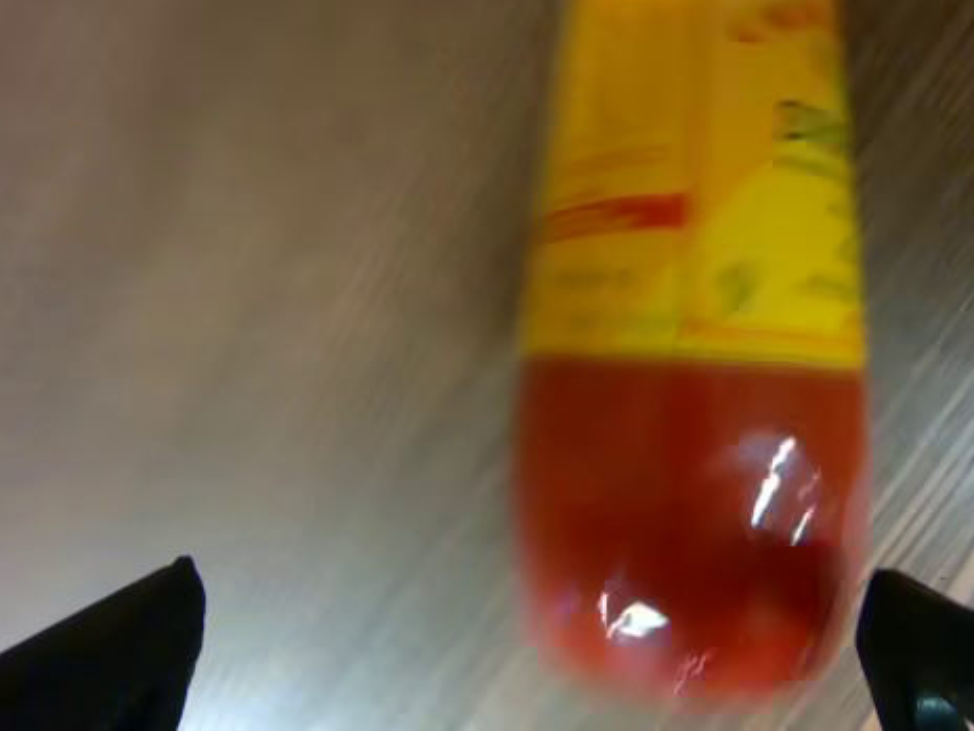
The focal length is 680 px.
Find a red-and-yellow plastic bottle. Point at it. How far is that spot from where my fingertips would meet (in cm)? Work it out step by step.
Where the fingertips would meet: at (529, 600), depth ≈ 9.5 cm
Red-and-yellow plastic bottle: at (689, 374), depth ≈ 9.2 cm
Forward = object depth − fingertip depth = 9.2 − 9.5 = -0.3 cm
Right of the fingertips ≈ 2.1 cm
Down from the fingertips ≈ -3.2 cm
Total distance = √(forward² + right² + down²) = √((-0.3)² + 2.1² + (-3.2)²) = 3.8 cm
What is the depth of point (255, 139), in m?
0.153
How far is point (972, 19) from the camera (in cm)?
14.4
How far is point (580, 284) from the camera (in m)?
0.099
